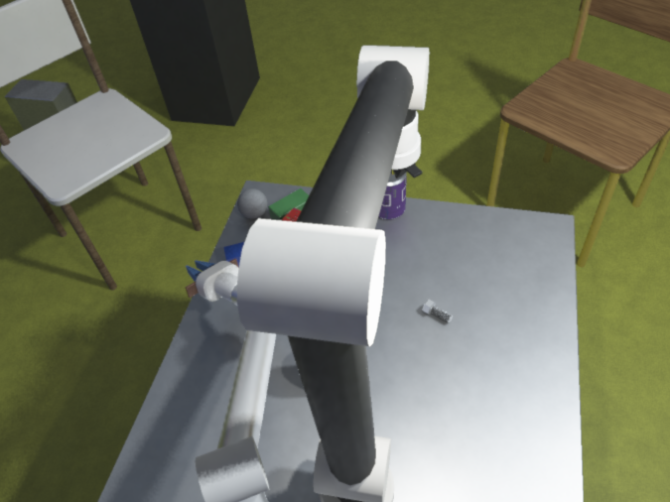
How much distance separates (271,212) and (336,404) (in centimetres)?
78.9

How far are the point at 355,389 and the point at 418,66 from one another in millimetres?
495

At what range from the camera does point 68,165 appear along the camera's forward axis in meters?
1.89

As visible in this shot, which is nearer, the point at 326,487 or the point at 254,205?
the point at 326,487

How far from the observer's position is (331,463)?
0.77 metres

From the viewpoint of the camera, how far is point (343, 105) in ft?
9.02

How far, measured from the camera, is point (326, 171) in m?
0.57

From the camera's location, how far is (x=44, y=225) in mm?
2382

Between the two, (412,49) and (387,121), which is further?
(412,49)

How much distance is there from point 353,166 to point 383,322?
2.046 ft

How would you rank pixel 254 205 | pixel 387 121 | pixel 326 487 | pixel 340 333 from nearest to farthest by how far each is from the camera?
pixel 340 333, pixel 387 121, pixel 326 487, pixel 254 205

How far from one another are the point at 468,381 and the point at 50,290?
1685 millimetres

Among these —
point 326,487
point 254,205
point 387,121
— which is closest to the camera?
point 387,121

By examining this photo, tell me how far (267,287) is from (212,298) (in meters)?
0.68

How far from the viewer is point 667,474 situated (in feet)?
5.25

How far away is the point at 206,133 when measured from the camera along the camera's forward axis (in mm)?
2689

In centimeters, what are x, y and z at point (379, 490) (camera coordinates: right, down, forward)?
(6.0, 32.4, 81.2)

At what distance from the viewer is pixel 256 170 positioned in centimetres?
250.5

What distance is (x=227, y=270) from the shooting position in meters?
1.09

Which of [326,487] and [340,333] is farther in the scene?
[326,487]

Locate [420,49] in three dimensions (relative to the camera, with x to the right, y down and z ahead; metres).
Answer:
(0.124, -0.294, 0.872)

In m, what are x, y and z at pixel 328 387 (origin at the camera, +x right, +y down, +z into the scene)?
(-0.006, 0.126, 0.552)

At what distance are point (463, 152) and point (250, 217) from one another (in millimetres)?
1405
